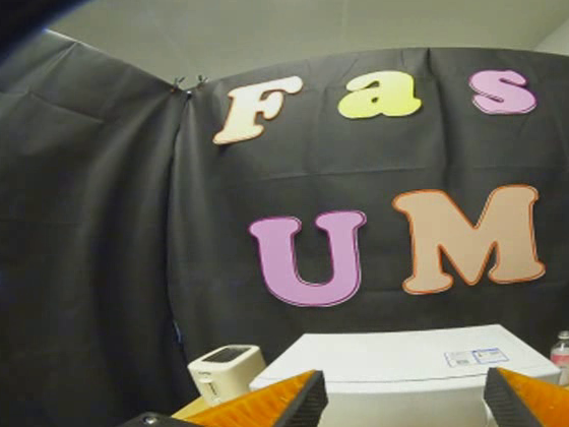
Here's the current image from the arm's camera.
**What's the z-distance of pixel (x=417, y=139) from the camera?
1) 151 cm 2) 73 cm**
2) 73 cm

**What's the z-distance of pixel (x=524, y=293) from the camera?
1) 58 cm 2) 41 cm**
1) 58 cm

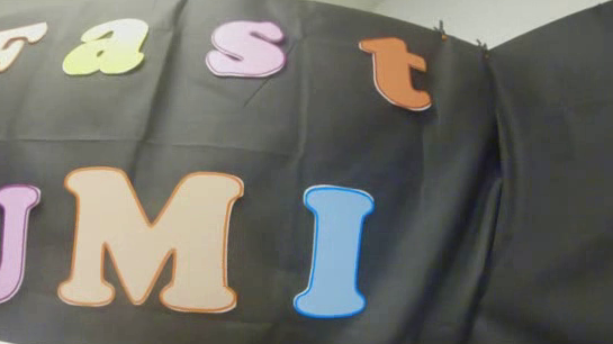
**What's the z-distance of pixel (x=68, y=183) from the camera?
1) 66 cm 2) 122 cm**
1) 66 cm

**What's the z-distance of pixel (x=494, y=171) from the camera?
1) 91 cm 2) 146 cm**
1) 91 cm

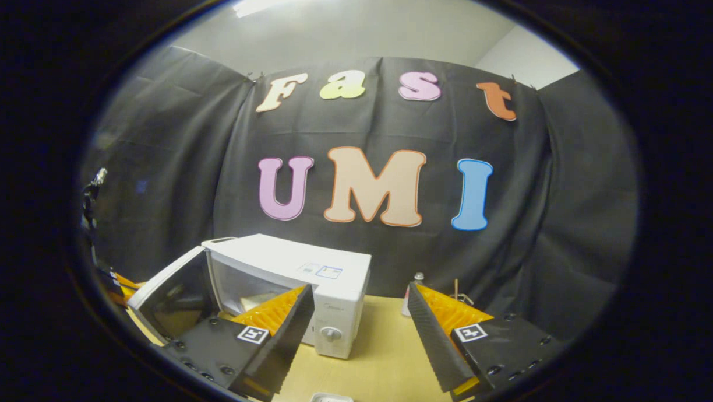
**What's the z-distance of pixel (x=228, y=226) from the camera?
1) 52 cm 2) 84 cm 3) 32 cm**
2) 84 cm

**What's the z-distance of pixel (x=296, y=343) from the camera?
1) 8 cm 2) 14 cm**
1) 8 cm

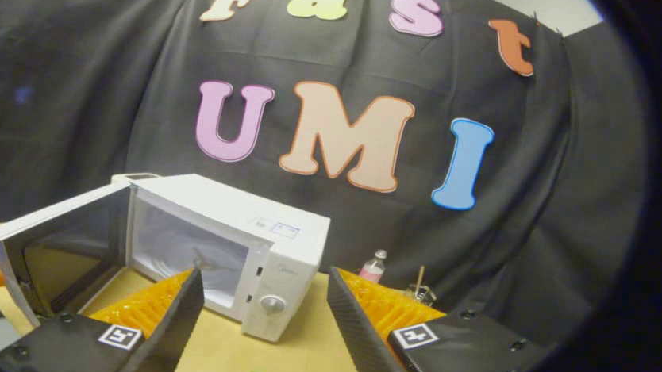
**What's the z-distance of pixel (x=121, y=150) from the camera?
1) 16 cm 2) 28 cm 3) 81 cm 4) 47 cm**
3) 81 cm

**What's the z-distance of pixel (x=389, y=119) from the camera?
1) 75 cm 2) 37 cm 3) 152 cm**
1) 75 cm

